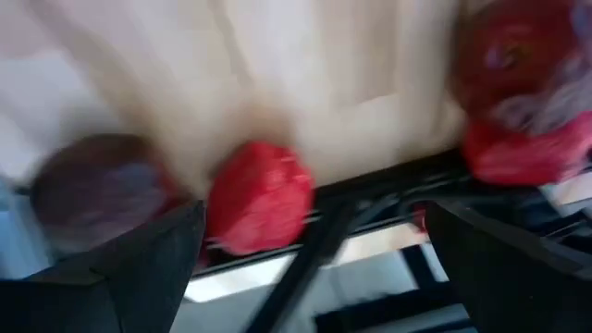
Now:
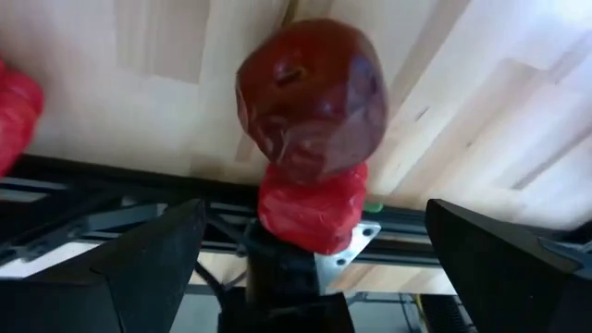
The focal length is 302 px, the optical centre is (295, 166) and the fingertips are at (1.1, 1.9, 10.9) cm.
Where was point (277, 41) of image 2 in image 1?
[486, 28]
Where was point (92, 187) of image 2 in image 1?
[338, 202]
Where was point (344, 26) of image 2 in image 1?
out of view
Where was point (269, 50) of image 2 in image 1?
[478, 40]
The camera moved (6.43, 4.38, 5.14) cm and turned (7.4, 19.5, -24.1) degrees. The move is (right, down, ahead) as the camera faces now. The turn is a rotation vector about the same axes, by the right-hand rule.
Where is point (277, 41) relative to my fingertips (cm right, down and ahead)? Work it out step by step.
Same point in image 1: (486, 28)
Lens distortion: small
With the camera's turn undone = (486, 28) rotated by (-7.4, -19.5, 24.1) degrees = (386, 142)
Disparity in x = 386 - 277 = 109 px
Pixels from centre = 386 - 295 = 91 px
Depth = (focal length · move right - pixels from centre · move ahead) / disparity = (302 · 6.43 - 91 · 5.14) / 109 = (1941.86 - 467.74) / 109 = 1474.12 / 109 = 13.5 cm
Right of the camera = (x - centre x) · depth / focal length = (277 - 295) · 13.5 / 302 = -0.8 cm
Down from the camera = (y - centre y) · depth / focal length = (41 - 166) · 13.5 / 302 = -5.6 cm
From the fingertips = (right, down, depth) - fingertips = (-0.8, -5.6, 13.5) - (1.1, 1.9, 10.9) = (-1.9, -7.5, 2.6) cm
Between the fingers? no
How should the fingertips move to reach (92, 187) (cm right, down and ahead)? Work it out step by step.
Same point in image 1: (338, 202)
Lens distortion: small
With the camera's turn undone = (338, 202) rotated by (-7.4, -19.5, 24.1) degrees = (209, 236)
Disparity in x = 209 - 92 = 117 px
Pixels from centre = 209 - 295 = -86 px
Depth = (focal length · move right - pixels from centre · move ahead) / disparity = (302 · 6.43 - (-86) · 5.14) / 117 = (1941.86 - (-442.04)) / 117 = 2383.9 / 117 = 20.4 cm
Right of the camera = (x - centre x) · depth / focal length = (92 - 295) · 20.4 / 302 = -13.7 cm
Down from the camera = (y - centre y) · depth / focal length = (187 - 166) · 20.4 / 302 = 1.4 cm
From the fingertips = (right, down, depth) - fingertips = (-13.7, 1.4, 20.4) - (1.1, 1.9, 10.9) = (-14.8, -0.5, 9.5) cm
Between the fingers? no
